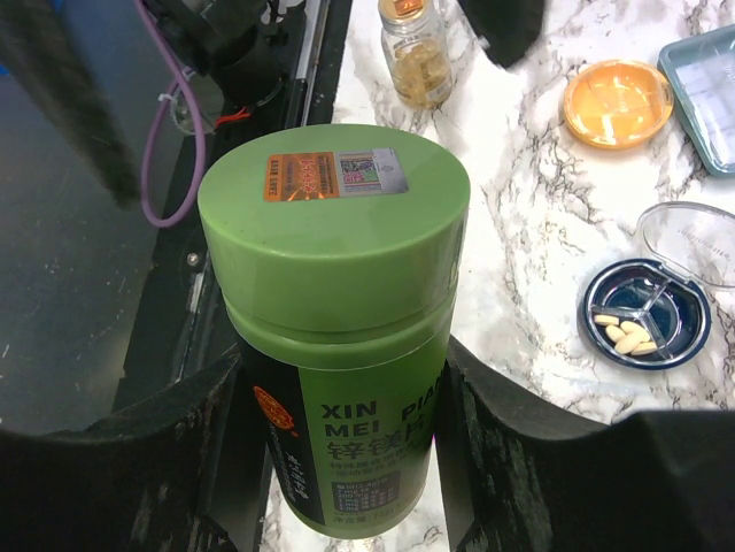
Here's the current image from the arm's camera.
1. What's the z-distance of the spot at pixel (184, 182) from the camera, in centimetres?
I'd estimate 44.5 centimetres.
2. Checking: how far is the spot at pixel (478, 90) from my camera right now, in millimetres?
It's 393 millimetres away.
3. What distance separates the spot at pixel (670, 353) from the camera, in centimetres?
Around 28.2 centimetres.
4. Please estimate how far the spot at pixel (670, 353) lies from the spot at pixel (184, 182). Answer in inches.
17.0 inches or so.
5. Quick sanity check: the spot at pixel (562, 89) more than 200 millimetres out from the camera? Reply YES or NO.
YES
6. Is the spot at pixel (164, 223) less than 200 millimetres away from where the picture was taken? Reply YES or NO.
NO
